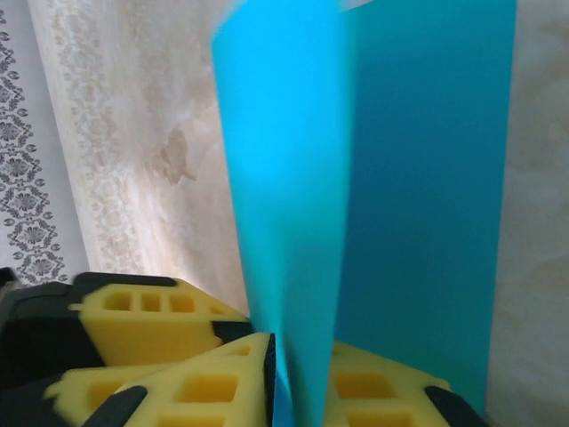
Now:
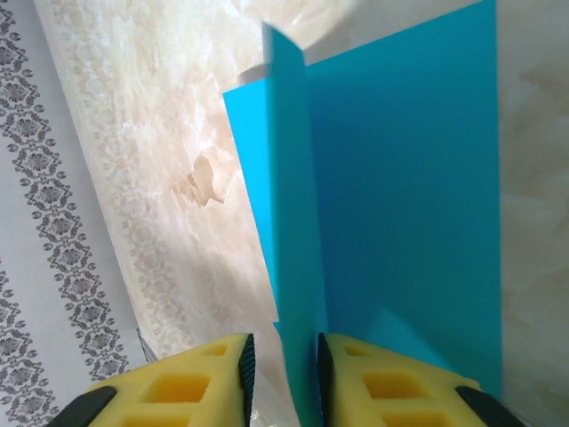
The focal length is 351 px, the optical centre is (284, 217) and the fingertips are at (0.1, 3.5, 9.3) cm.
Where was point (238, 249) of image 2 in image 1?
[207, 231]
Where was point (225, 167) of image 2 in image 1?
[201, 141]
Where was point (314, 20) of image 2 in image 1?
out of view
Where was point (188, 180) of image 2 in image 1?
[161, 155]
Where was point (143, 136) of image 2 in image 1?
[119, 107]
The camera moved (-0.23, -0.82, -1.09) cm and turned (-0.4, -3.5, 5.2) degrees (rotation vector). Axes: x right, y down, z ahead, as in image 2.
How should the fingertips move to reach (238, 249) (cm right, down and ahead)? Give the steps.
Match in image 1: (207, 231)
Lens distortion: small
With the camera's turn undone = (207, 231) rotated by (0.4, 3.5, -5.2) degrees = (231, 234)
Shift in y = 234 − 249 = -15 px
Pixels from centre = 234 − 217 = 17 px
Depth = (focal length × move down − pixels from centre × move ahead) / shift = (351 × (-0.82) − 17 × (-1.09)) / (-15) = (-287.82 − (-18.53)) / (-15) = -269.29 / (-15) = 18.0 cm
Right of the camera = (x − centre x) × depth / focal length = (238 − 284) × 18.0 / 351 = -2.4 cm
Down from the camera = (y − centre y) × depth / focal length = (249 − 217) × 18.0 / 351 = 1.6 cm
Offset = (right, down, depth) − fingertips = (-2.4, 1.6, 18.0) − (0.1, 3.5, 9.3) = (-2.5, -1.9, 8.7) cm
If I closed now, would that point be between the fingertips? no
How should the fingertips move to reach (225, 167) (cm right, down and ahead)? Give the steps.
Match in image 1: (201, 141)
Lens distortion: small
With the camera's turn undone = (201, 141) rotated by (0.4, 3.5, -5.2) degrees = (217, 146)
Shift in y = 146 − 167 = -21 px
Pixels from centre = 146 − 217 = -71 px
Depth = (focal length × move down − pixels from centre × move ahead) / shift = (351 × (-0.82) − (-71) × (-1.09)) / (-21) = (-287.82 − 77.39) / (-21) = -365.21 / (-21) = 17.4 cm
Right of the camera = (x − centre x) × depth / focal length = (225 − 284) × 17.4 / 351 = -2.9 cm
Down from the camera = (y − centre y) × depth / focal length = (167 − 217) × 17.4 / 351 = -2.5 cm
Offset = (right, down, depth) − fingertips = (-2.9, -2.5, 17.4) − (0.1, 3.5, 9.3) = (-3.0, -6.0, 8.1) cm
If I closed now, would that point be between the fingertips? no
